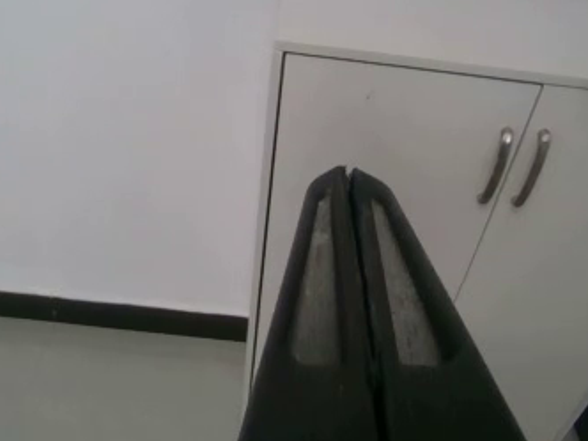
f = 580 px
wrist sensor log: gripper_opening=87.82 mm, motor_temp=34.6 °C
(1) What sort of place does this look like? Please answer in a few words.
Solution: Indoors, by a plain white wall
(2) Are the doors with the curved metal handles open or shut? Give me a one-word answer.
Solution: Shut
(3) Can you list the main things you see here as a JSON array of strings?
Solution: ["white cabinet", "metal handles", "white wall", "dark baseboard", "floor", "black gripper fingers"]
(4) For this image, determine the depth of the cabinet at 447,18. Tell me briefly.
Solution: I'd estimate 60.4 cm.
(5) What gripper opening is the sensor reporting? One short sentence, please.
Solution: The gripper opening is reported as 87.82 mm.
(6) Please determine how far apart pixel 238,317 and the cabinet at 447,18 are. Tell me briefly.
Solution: About 72.2 cm, straight-line.
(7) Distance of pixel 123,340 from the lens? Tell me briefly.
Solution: It's 115.5 cm away.
